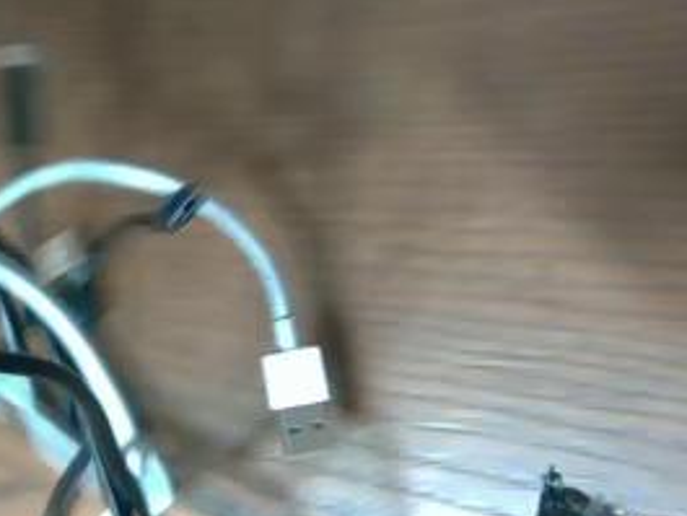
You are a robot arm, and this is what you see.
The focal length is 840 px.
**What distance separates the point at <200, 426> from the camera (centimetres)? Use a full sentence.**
In this image, the depth of the point at <200, 426> is roughly 23.4 cm.

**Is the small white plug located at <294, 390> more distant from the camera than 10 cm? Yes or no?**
yes

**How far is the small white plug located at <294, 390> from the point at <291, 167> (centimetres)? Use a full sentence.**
As the crow flies, the small white plug located at <294, 390> to the point at <291, 167> is 6.0 cm.

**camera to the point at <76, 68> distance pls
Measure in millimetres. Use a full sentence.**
The z-distance from the camera to the point at <76, 68> is 265 mm.

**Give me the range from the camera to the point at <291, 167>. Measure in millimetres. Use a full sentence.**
The point at <291, 167> is at a depth of 231 mm.

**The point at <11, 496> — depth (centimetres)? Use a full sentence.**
From where the picture was taken, the point at <11, 496> is about 26.0 cm away.

